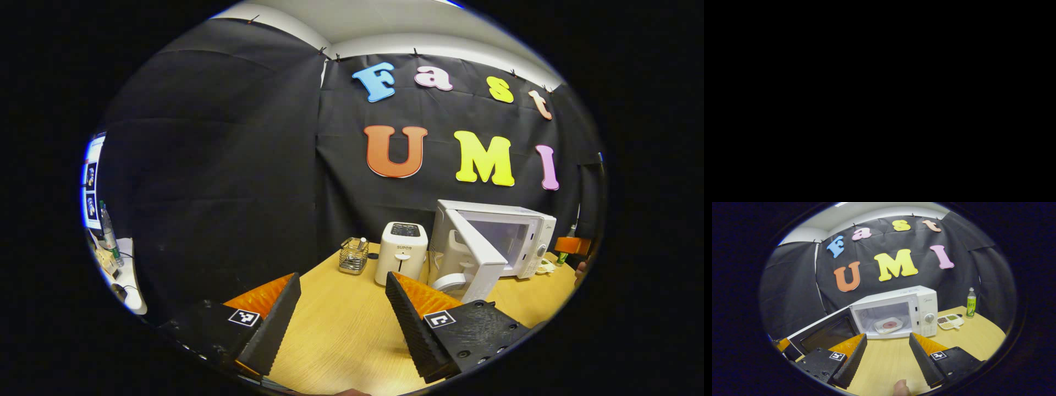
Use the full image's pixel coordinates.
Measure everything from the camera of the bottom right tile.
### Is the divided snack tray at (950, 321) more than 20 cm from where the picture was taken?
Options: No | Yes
Yes

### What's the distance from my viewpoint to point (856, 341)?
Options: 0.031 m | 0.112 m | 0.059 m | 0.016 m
0.112 m

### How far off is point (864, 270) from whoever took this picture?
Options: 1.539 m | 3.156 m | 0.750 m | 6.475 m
0.750 m

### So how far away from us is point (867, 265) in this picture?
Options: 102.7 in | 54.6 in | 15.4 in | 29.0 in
29.0 in

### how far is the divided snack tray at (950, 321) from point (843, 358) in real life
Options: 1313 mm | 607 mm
607 mm

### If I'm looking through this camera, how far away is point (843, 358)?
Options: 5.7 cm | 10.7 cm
5.7 cm

